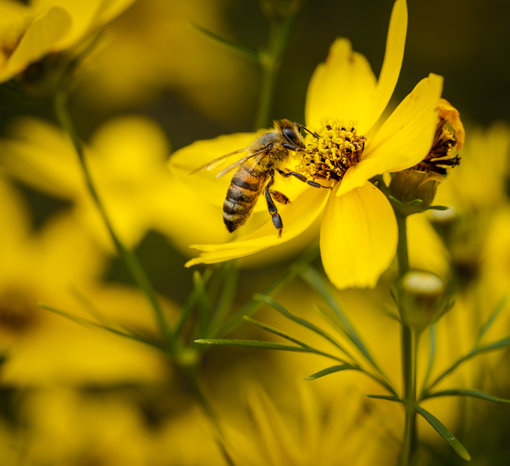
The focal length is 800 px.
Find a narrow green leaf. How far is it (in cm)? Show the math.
Location: (99, 327)
Opposite edges: (37, 304), (162, 347)
Apparent size = √((162 − 37)² + (347 − 304)²) = 132 px
Physical size ≈ 1.4 cm
Depth = focal length × physical size / apparent size = 800 × 1.4 / 132 = 8.5 cm
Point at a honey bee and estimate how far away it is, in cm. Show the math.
Location: (261, 174)
Opposite edges: (224, 223), (297, 124)
Apparent size = √((297 − 224)² + (223 − 124)²) = 123 px
Physical size ≈ 1.5 cm
Depth = focal length × physical size / apparent size = 800 × 1.5 / 123 = 9.8 cm
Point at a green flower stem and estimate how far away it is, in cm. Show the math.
Location: (101, 208)
Opposite edges: (56, 94), (172, 351)
Apparent size = √((172 − 56)² + (351 − 94)²) = 282 px
Physical size ≈ 3.2 cm
Depth = focal length × physical size / apparent size = 800 × 3.2 / 282 = 9.1 cm
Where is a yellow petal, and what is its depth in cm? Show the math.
Location: (268, 231)
Opposite edges: (186, 266), (328, 194)
Apparent size = √((328 − 186)² + (266 − 194)²) = 159 px
Physical size ≈ 1.6 cm
Depth = focal length × physical size / apparent size = 800 × 1.6 / 159 = 8.1 cm
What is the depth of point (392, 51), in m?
0.07
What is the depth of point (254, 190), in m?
0.10
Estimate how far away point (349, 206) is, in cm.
7.5
